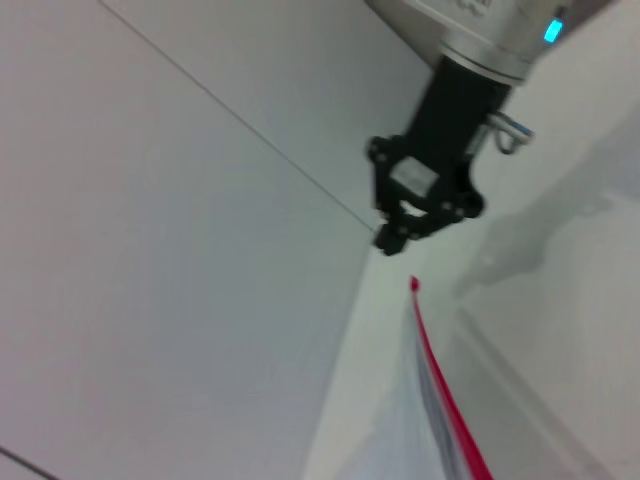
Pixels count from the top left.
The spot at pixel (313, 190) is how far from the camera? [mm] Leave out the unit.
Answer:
659
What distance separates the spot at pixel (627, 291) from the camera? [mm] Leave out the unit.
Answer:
345
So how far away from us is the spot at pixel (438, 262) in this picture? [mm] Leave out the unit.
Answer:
561
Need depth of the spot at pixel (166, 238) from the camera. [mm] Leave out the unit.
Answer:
521
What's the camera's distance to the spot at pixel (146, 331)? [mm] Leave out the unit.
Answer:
482
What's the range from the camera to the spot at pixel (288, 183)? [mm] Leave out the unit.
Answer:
638
